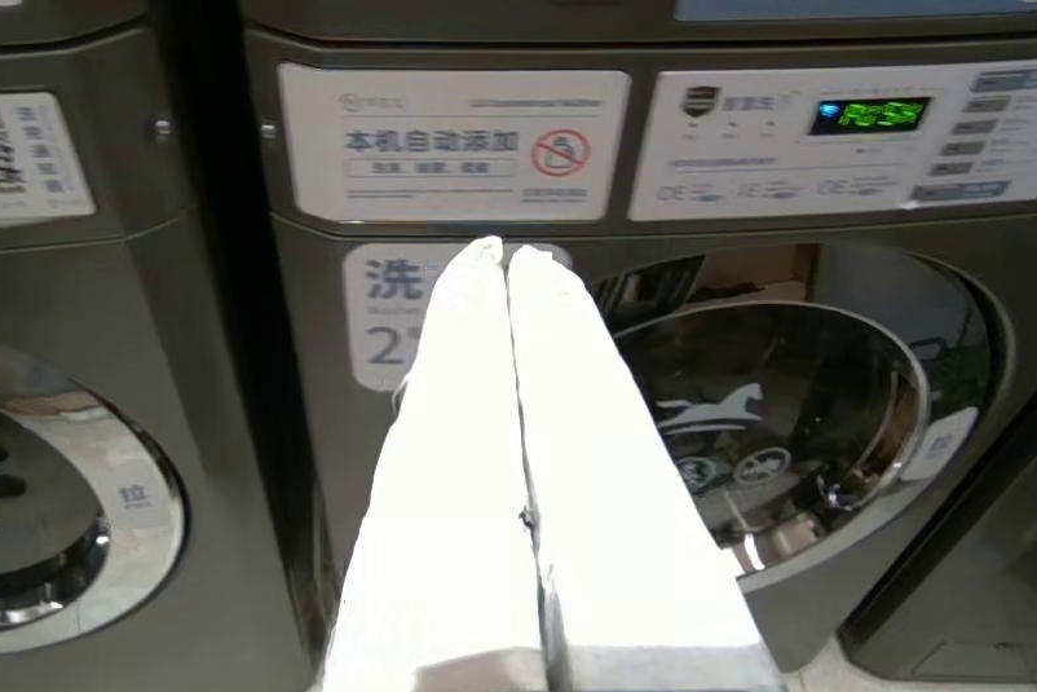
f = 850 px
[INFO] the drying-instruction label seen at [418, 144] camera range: 49.1 centimeters
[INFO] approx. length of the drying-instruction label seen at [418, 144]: 19.2 centimeters
